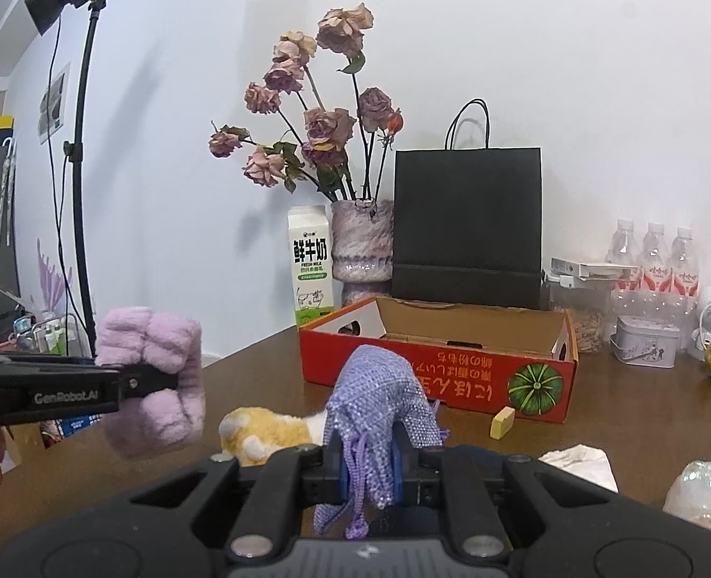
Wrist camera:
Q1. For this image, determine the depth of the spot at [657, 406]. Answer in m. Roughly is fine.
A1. 0.36 m.

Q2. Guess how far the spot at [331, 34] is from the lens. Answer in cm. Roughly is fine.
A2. 46 cm.

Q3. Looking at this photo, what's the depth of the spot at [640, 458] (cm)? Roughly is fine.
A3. 27 cm.

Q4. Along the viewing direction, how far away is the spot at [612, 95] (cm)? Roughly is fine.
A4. 55 cm.

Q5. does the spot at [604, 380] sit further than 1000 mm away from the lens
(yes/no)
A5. No.

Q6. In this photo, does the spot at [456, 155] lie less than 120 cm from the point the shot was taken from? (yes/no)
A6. Yes.

